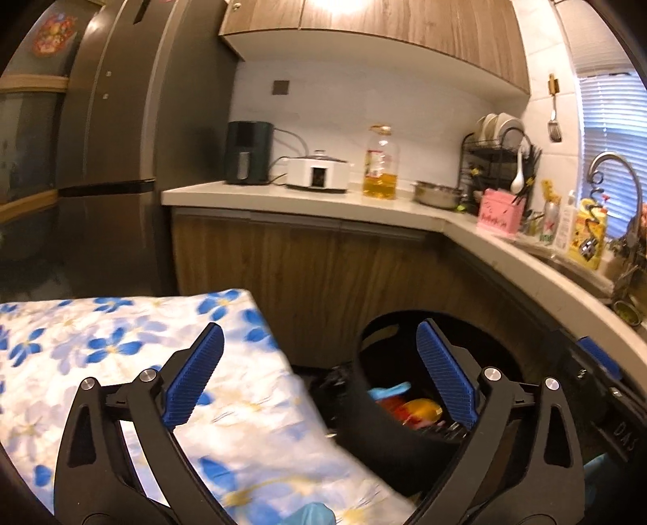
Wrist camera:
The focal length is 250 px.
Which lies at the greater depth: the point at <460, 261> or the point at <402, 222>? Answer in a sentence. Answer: The point at <402, 222> is farther.
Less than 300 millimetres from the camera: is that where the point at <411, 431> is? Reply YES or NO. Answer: YES
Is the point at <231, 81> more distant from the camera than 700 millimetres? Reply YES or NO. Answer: YES
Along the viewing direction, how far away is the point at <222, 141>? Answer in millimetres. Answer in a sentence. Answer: That's 1125 millimetres.
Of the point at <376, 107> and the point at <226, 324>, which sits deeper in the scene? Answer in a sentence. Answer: The point at <376, 107>, it's more distant.
